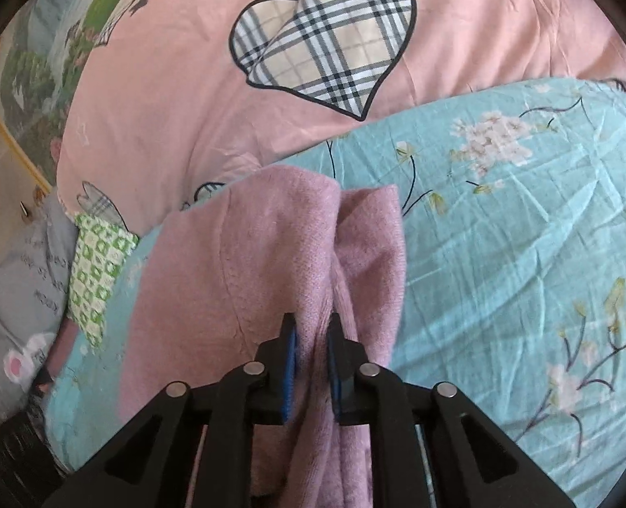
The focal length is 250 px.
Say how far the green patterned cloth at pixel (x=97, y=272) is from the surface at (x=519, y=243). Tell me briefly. Estimated: 73.0 centimetres.
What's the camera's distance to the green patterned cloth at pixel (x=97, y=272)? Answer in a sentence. The camera is 45.7 centimetres from the green patterned cloth at pixel (x=97, y=272).
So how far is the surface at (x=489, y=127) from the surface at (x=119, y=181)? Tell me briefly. Best guess: 51.7 centimetres.
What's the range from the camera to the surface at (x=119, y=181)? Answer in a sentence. The surface at (x=119, y=181) sits about 34.1 centimetres away.
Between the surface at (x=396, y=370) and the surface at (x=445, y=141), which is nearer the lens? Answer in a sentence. The surface at (x=396, y=370) is closer.
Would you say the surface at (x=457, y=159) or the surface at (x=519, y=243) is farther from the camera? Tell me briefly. Looks like the surface at (x=457, y=159).
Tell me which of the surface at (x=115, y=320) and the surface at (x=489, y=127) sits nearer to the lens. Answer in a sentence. It's the surface at (x=489, y=127).
